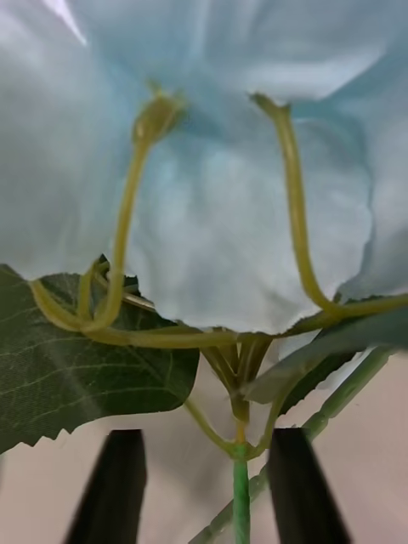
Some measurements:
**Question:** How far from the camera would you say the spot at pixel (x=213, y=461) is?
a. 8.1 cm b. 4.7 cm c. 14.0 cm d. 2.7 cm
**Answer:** c.

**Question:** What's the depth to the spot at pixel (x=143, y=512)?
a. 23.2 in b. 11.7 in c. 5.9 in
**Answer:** c.

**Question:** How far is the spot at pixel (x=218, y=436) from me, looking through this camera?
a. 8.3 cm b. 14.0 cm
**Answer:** b.

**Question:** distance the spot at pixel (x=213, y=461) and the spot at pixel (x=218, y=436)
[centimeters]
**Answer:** 1.1 cm

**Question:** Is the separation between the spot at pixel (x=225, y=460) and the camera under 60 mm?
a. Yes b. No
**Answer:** b.

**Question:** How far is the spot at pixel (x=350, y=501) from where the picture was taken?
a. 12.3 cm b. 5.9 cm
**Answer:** a.

